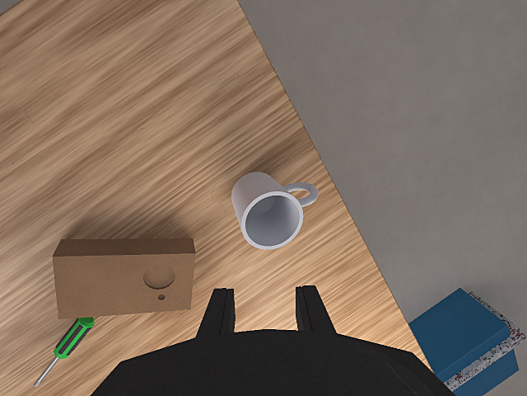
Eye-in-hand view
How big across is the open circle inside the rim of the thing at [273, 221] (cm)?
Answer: approx. 6.2 centimeters
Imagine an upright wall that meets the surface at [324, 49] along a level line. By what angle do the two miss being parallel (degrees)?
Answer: approx. 90°
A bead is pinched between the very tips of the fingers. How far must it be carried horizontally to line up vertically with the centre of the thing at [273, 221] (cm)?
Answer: approx. 11.8 centimeters
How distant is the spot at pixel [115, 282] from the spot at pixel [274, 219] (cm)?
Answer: approx. 20.2 centimeters
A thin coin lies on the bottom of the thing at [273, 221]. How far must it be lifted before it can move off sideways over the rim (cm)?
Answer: approx. 7.1 centimeters
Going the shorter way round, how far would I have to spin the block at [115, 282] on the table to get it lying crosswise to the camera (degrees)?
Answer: approx. 9°
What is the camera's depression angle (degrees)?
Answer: approx. 61°
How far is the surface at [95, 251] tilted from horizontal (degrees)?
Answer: approx. 89°
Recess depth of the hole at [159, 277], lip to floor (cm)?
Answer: approx. 0.3 centimeters
